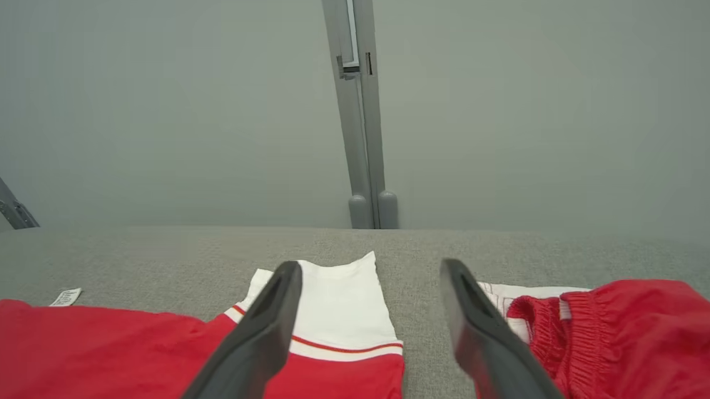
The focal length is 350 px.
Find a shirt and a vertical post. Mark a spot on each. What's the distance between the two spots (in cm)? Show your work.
Shirt: at (115, 372), depth ≈ 25.5 cm
Vertical post: at (358, 128), depth ≈ 58.4 cm
Difference in the image plane ≈ 33.3 cm
Depth difference = 58.4 - 25.5 = 32.9 cm
Total distance = sqrt(difference in the image plane^2 + depth difference^2) = sqrt(33.3^2 + 32.9^2) = 46.8 cm
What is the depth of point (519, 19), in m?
0.46
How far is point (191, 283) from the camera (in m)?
0.34
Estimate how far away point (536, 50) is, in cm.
47.5
